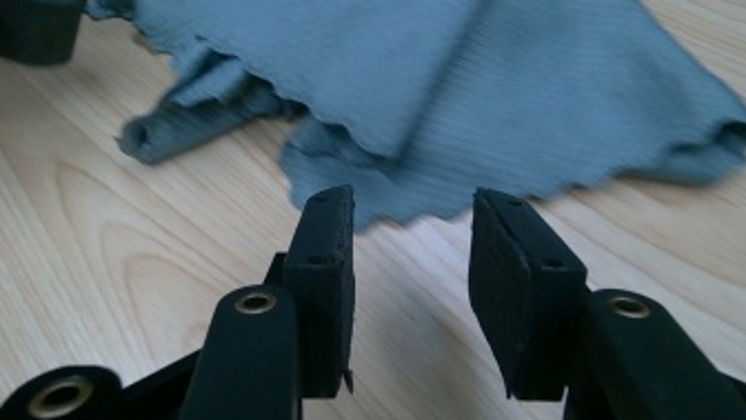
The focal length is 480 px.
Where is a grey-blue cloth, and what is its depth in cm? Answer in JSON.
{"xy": [474, 67], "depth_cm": 14.5}
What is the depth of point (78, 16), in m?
0.14
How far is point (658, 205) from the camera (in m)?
0.14
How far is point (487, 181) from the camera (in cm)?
13.2
